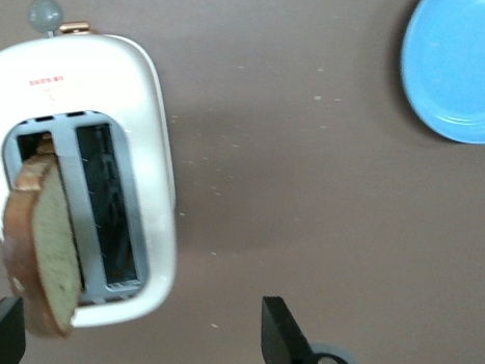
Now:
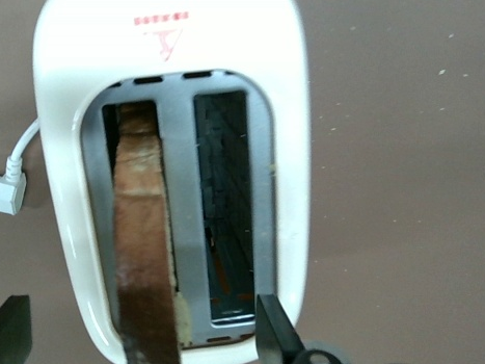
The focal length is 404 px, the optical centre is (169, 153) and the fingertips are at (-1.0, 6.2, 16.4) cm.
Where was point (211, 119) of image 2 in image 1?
[92, 143]
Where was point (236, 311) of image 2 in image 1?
[126, 278]
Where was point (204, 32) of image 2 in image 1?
[74, 87]
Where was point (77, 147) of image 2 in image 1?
[1, 164]
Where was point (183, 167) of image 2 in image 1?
[73, 175]
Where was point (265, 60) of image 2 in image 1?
[116, 103]
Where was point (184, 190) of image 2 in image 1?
[75, 190]
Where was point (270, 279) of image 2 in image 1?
[144, 253]
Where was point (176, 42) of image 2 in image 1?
[56, 94]
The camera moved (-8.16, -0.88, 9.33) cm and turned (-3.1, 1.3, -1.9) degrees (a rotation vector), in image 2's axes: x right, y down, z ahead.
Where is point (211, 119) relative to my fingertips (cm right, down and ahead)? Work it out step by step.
Match in image 1: (92, 143)
Lens distortion: small
Without the rotation = (92, 143) rotated by (3.1, -1.3, 1.9) degrees = (83, 118)
Shift in x = 83 - 211 = -128 px
Pixels from centre = 83 - 169 = -86 px
Depth = (focal length * move right - pixels from centre * move ahead) / shift = (404 * (-8.16) - (-86) * 9.33) / (-128) = (-3296.64 - (-802.38)) / (-128) = -2494.26 / (-128) = 19.5 cm
Right of the camera = (x - centre x) * depth / focal length = (211 - 169) * 19.5 / 404 = 2.0 cm
Down from the camera = (y - centre y) * depth / focal length = (119 - 153) * 19.5 / 404 = -1.6 cm
From the fingertips = (right, down, depth) - fingertips = (2.0, -1.6, 19.5) - (-1.0, 6.2, 16.4) = (3.0, -7.8, 3.1) cm
Between the fingers? no
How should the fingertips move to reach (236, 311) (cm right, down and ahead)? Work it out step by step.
Match in image 1: (126, 278)
Lens distortion: small
Without the rotation = (126, 278) rotated by (3.1, -1.3, 1.9) degrees = (114, 253)
Shift in x = 114 - 236 = -122 px
Pixels from centre = 114 - 169 = -55 px
Depth = (focal length * move right - pixels from centre * move ahead) / shift = (404 * (-8.16) - (-55) * 9.33) / (-122) = (-3296.64 - (-513.15)) / (-122) = -2783.49 / (-122) = 22.8 cm
Right of the camera = (x - centre x) * depth / focal length = (236 - 169) * 22.8 / 404 = 3.8 cm
Down from the camera = (y - centre y) * depth / focal length = (311 - 153) * 22.8 / 404 = 8.9 cm
From the fingertips = (right, down, depth) - fingertips = (3.8, 8.9, 22.8) - (-1.0, 6.2, 16.4) = (4.8, 2.7, 6.4) cm
Between the fingers? no
